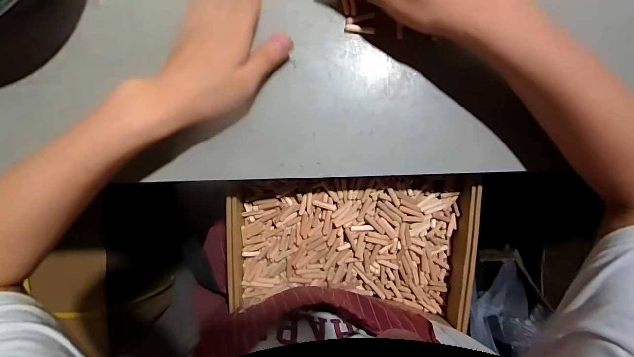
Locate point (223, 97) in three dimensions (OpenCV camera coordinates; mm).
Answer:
(-81, -70, 290)

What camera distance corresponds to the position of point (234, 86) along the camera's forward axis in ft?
0.961

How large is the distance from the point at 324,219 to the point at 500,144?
0.204 metres

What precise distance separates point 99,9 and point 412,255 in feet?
1.423

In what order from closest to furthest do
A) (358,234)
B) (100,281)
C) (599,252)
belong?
(599,252) → (358,234) → (100,281)

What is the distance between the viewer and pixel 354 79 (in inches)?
13.17

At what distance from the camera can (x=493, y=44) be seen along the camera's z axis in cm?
27.0

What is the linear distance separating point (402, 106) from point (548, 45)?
12.6 centimetres

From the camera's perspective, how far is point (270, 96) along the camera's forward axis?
0.332 metres

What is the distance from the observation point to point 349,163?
34.0 centimetres

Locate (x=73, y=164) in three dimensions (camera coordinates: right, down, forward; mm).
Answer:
(-195, -11, 270)

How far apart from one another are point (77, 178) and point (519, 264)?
976mm

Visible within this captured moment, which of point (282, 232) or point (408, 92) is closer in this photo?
point (408, 92)

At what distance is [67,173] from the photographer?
10.57 inches

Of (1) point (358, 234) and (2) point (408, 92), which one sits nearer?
(2) point (408, 92)

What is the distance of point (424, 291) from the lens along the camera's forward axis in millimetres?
433

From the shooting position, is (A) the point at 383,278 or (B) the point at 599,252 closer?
(B) the point at 599,252

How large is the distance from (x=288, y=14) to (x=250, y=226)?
25.0cm

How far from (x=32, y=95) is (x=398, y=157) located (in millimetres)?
375

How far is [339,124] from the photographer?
33.7cm

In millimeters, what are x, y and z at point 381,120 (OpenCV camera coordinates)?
(64, -58, 337)

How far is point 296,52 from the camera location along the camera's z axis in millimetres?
330

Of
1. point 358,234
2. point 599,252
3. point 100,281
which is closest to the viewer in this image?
point 599,252
